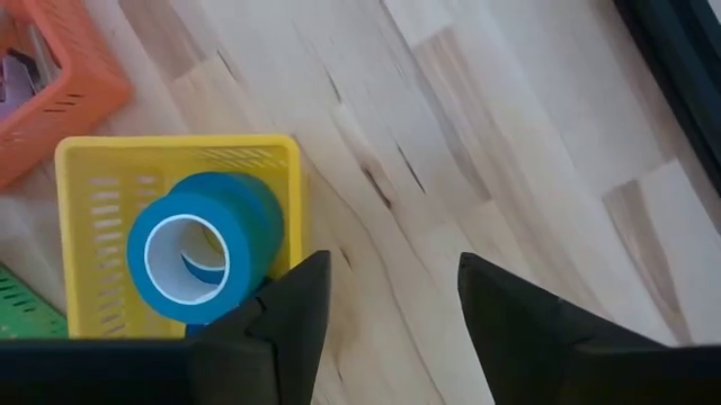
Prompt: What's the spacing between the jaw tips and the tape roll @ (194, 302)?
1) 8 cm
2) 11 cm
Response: 2) 11 cm

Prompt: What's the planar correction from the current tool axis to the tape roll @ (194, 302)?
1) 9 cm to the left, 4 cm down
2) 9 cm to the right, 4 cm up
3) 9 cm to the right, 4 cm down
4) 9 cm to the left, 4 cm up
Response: 1) 9 cm to the left, 4 cm down

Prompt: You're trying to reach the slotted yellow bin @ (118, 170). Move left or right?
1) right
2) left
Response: 2) left

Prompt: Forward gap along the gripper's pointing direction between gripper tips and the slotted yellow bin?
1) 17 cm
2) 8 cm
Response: 2) 8 cm

